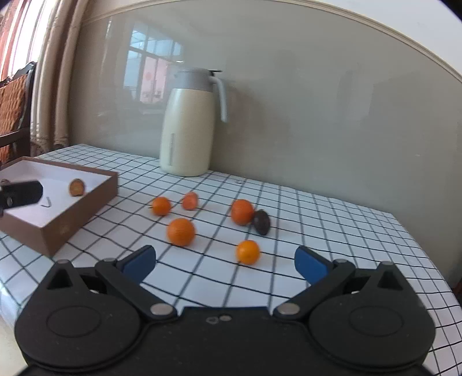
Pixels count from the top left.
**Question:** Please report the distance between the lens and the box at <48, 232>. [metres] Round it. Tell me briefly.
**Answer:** Around 0.20 m.

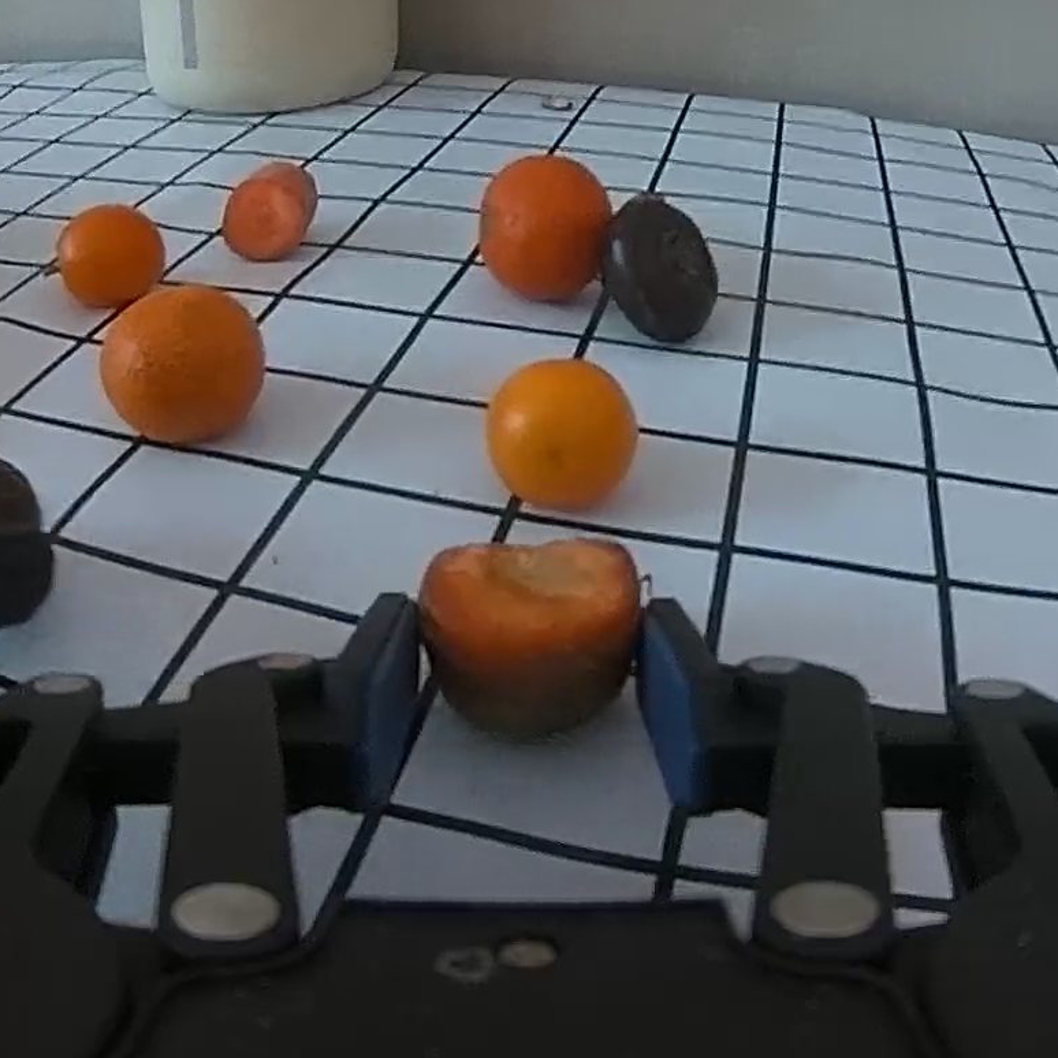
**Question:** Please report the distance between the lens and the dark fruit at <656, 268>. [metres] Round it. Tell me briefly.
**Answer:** Around 0.28 m.

